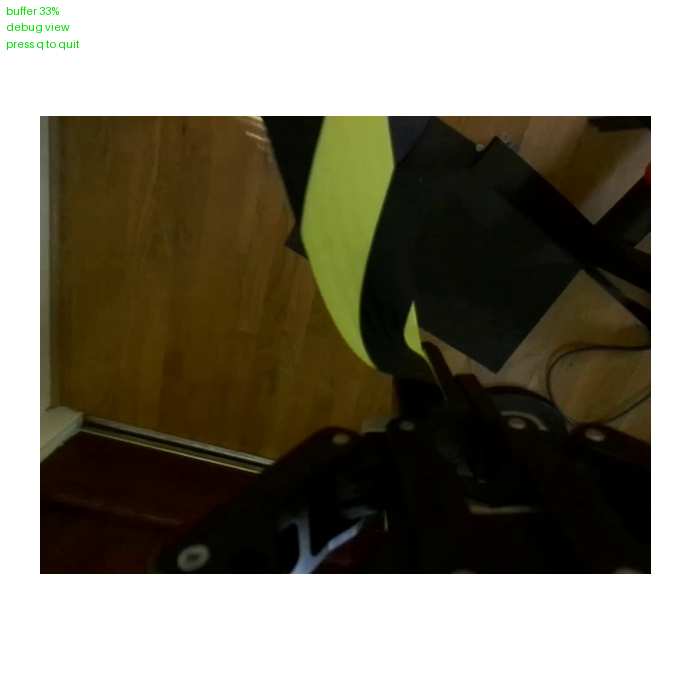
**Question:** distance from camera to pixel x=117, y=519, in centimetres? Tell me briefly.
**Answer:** The z-distance from the camera to pixel x=117, y=519 is 107.2 cm.

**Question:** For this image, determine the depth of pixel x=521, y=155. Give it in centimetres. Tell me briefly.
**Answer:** The range from the camera to pixel x=521, y=155 is 96.5 cm.

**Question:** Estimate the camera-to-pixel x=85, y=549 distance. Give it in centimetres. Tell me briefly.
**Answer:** Seen from the camera, pixel x=85, y=549 lies at a depth of 98.5 cm.

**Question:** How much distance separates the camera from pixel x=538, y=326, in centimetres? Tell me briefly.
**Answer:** Along the camera's viewing axis, pixel x=538, y=326 is 109.8 cm out.

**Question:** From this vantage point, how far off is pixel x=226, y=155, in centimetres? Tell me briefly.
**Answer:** From the viewpoint of this photo, pixel x=226, y=155 is 100.6 cm away.

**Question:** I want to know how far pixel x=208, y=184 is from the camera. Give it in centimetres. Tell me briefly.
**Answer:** The distance between the lens and pixel x=208, y=184 is 102.9 cm.

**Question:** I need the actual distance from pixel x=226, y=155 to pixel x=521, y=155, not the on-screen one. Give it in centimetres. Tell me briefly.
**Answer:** The actual distance between pixel x=226, y=155 and pixel x=521, y=155 is close to 62.2 cm.

